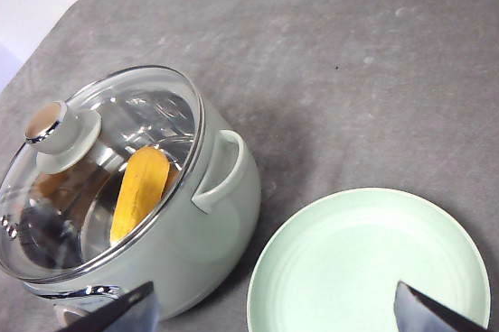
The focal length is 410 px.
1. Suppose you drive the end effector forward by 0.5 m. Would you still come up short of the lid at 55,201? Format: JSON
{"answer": false}
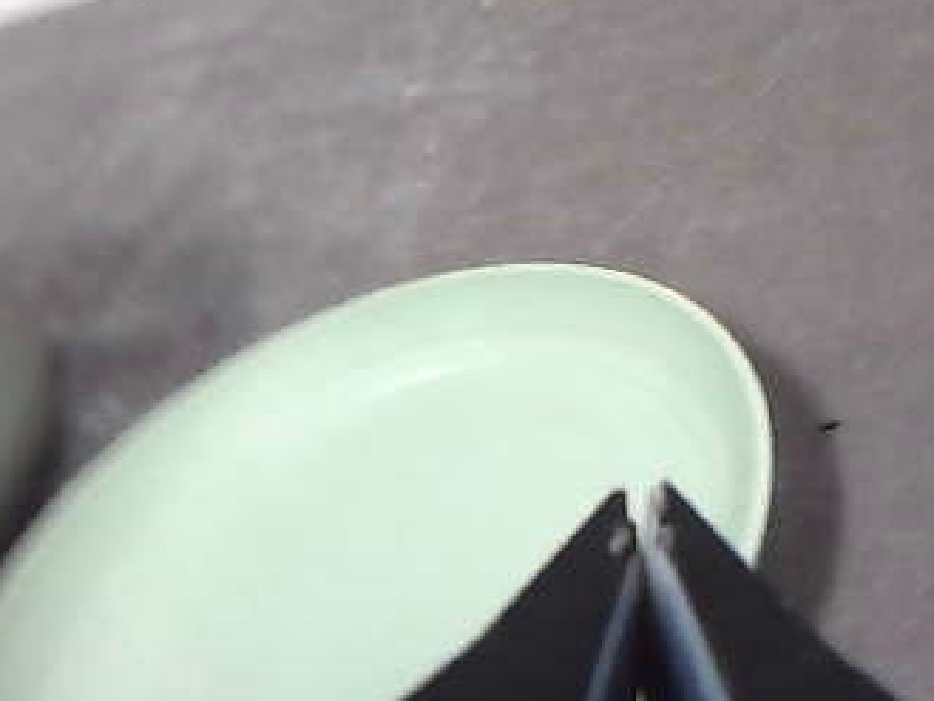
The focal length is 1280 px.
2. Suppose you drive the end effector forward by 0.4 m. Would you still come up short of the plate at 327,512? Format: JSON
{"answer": false}
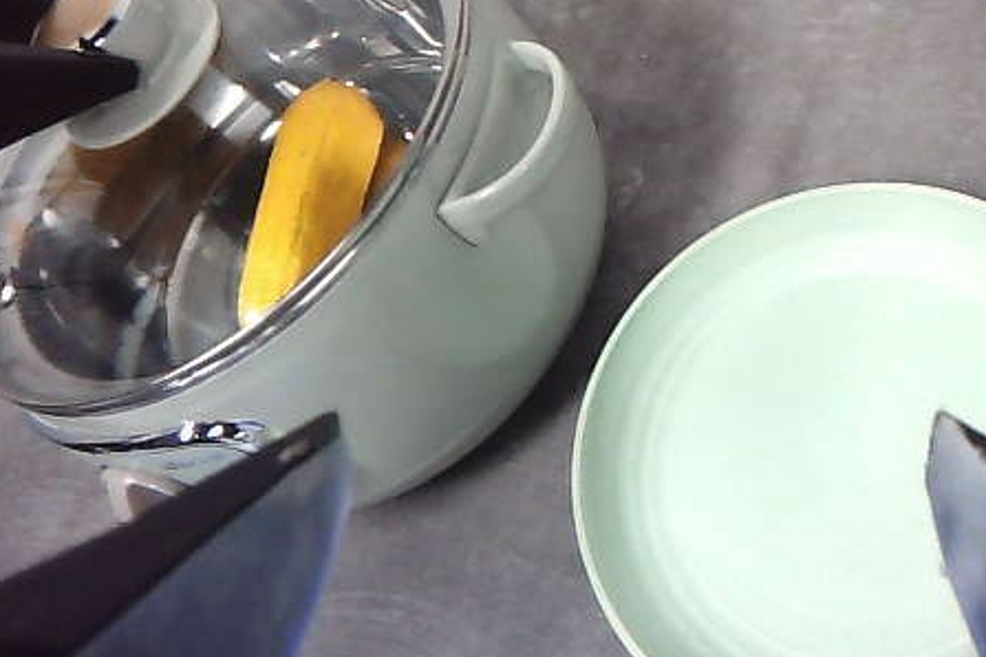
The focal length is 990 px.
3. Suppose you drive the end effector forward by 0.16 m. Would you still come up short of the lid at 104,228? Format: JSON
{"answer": true}
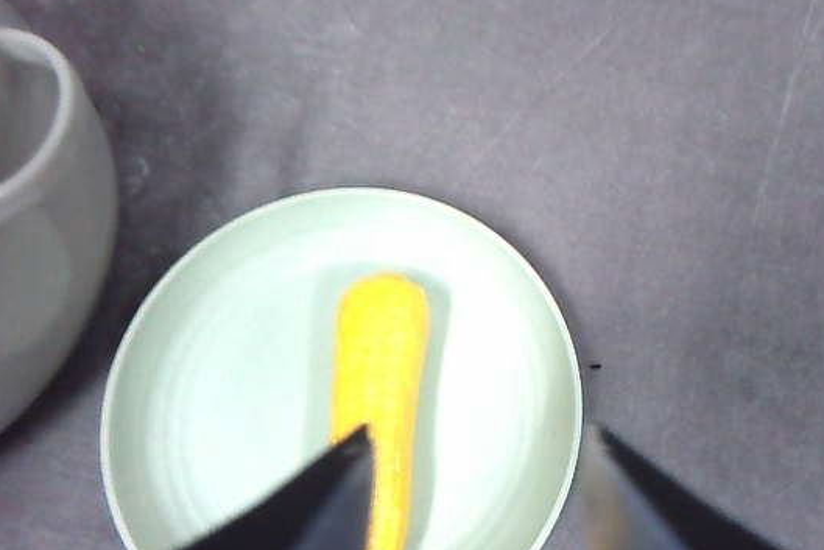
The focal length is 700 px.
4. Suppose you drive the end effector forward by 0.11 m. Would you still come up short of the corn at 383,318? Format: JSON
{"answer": true}
